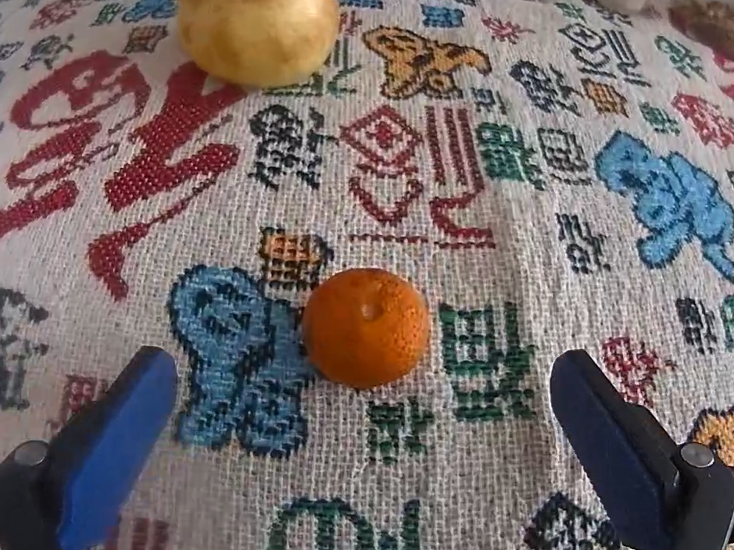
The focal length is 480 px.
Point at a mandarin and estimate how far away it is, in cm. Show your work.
Location: (367, 327)
Opposite edges: (302, 328), (430, 328)
Span in the image = 430 − 302 = 128 px
Real span ≈ 3.2 cm
Distance from the camera = focal length × real span ÷ span in the image = 480 × 3.2 ÷ 128 = 12.0 cm
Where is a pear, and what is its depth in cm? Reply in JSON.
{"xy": [259, 13], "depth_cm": 15.5}
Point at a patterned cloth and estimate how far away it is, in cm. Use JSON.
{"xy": [447, 186], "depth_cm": 16.4}
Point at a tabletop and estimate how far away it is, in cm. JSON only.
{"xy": [524, 186], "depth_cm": 16.6}
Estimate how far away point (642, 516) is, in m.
0.06
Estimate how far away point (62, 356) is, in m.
0.12
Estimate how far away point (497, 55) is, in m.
0.21
